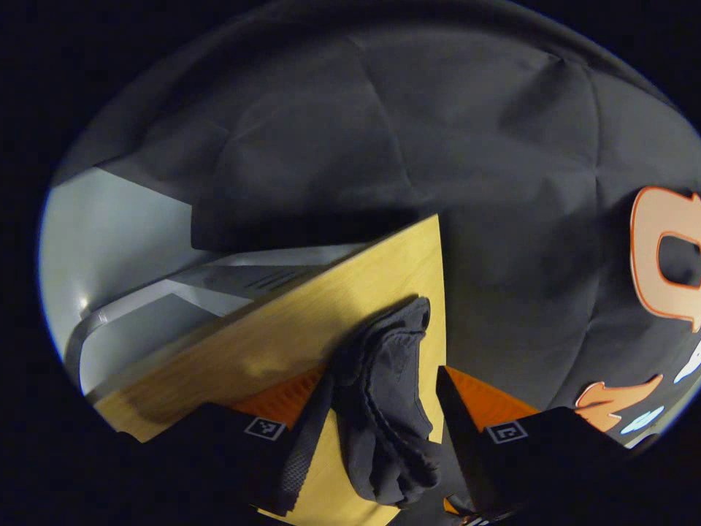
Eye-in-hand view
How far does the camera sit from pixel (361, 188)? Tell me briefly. Roughly 18.8 in from the viewpoint.
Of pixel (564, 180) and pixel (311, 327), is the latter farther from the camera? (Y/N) N
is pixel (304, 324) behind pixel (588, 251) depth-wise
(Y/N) N
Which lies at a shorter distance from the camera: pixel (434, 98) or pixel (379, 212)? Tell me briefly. Should be pixel (434, 98).
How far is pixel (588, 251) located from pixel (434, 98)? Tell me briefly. Best guess: 16.8 in.
